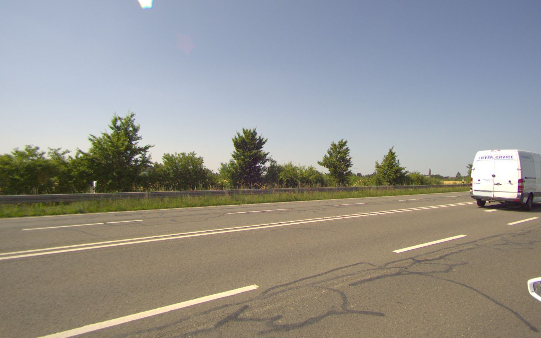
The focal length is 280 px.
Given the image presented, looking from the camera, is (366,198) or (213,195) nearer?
(213,195)

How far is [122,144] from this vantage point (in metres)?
16.1

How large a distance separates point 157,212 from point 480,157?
552 inches

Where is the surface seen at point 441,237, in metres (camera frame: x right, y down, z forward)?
(3.93, 1.48, 6.45)

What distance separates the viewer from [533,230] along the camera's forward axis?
290 inches

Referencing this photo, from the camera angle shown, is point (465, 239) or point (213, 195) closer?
point (465, 239)

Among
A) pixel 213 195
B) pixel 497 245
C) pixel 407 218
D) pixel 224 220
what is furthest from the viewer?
pixel 213 195

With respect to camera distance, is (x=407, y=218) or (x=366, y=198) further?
(x=366, y=198)

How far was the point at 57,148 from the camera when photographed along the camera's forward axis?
636 inches

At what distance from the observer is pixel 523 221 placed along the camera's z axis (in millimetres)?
8788

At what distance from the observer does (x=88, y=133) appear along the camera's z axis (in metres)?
16.6

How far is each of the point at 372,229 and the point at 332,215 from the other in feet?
7.30

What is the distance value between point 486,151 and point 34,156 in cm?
2349

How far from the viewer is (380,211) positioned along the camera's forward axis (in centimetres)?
1036

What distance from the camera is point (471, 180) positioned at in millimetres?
12502

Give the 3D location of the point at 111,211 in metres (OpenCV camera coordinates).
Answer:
(-6.56, 1.59, 11.32)

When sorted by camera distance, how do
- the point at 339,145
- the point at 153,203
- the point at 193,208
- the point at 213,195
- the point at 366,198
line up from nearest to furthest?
the point at 193,208 → the point at 153,203 → the point at 213,195 → the point at 366,198 → the point at 339,145

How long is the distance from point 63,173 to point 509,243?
19771 millimetres

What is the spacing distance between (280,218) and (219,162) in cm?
1509

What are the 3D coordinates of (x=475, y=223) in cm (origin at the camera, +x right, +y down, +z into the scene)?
(601, 150, 823)

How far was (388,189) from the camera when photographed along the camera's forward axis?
24053 millimetres

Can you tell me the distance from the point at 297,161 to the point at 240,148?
6.51 m

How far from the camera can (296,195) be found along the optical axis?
1803 cm
